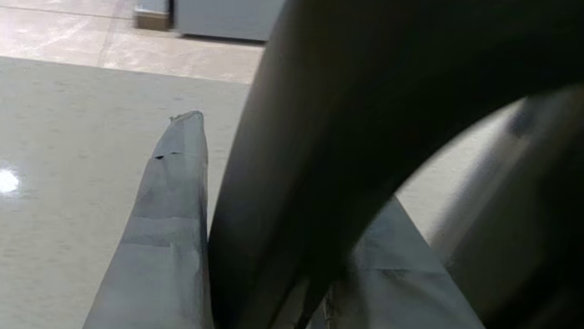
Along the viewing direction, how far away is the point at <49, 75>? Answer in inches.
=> 19.5 inches
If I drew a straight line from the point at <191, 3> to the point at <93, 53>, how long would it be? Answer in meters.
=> 0.342 meters
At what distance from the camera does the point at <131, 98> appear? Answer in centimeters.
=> 49.5 centimeters
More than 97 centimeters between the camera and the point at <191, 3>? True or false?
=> true
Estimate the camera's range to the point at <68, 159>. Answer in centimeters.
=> 44.0 centimeters
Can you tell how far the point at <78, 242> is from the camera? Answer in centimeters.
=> 39.4 centimeters
